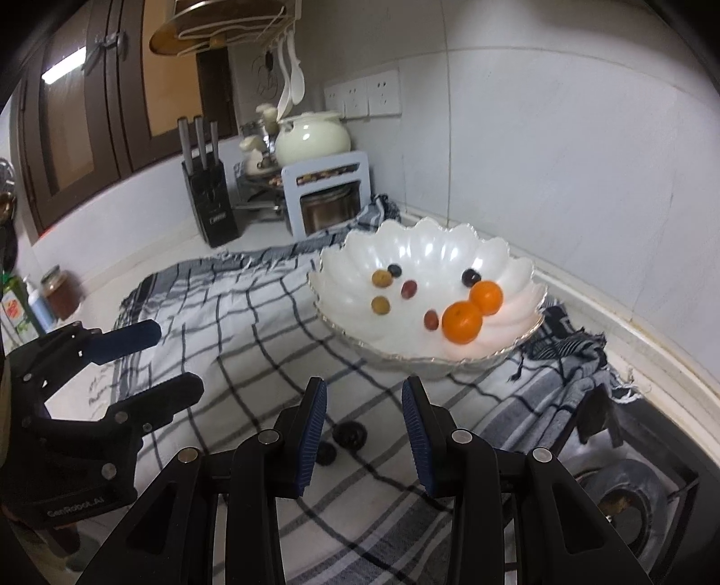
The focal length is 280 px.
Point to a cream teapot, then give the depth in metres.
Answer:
[313, 137], 0.439 metres

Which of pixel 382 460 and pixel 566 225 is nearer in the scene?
pixel 382 460

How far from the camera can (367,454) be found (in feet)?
0.696

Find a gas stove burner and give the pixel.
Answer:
(626, 486)

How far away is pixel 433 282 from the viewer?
391 mm

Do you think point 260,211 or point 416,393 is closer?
point 416,393

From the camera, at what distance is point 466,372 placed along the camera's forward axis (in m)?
0.272

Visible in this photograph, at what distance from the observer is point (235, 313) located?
378 mm

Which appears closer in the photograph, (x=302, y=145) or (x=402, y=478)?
(x=402, y=478)

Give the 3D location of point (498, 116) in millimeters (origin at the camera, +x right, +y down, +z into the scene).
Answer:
(181, -259, 274)

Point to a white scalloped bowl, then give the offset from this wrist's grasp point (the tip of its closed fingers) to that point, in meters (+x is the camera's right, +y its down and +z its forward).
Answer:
(450,248), offset (0.130, -0.130, 0.272)

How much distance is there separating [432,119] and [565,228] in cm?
26.5

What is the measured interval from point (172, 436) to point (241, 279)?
301mm

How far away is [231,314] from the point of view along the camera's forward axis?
1.238 ft

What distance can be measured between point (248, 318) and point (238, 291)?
7.2cm

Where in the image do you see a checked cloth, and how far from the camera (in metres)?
(234,324), 0.361 metres

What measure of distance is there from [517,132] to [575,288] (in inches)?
8.81

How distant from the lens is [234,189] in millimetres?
704

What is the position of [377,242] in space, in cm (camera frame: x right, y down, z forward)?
(2.0, -10.1, 40.9)

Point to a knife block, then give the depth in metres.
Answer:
[209,207], 0.544 metres

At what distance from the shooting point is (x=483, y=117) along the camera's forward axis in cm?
29.2

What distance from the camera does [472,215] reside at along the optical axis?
40.2 centimetres

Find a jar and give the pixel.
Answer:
[56,293]
